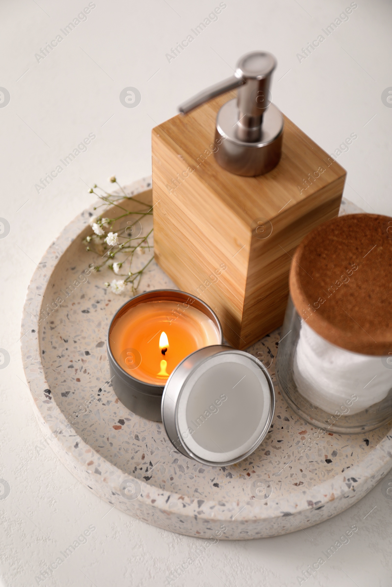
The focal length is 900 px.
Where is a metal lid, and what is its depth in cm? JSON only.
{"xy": [218, 405], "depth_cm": 46.2}
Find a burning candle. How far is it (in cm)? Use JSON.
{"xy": [155, 344], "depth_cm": 50.4}
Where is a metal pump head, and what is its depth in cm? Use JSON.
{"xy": [247, 117], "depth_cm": 44.2}
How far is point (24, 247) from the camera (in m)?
0.590
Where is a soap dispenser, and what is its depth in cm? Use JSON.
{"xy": [239, 199], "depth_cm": 45.0}
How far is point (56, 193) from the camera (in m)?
0.619
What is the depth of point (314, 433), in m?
0.494
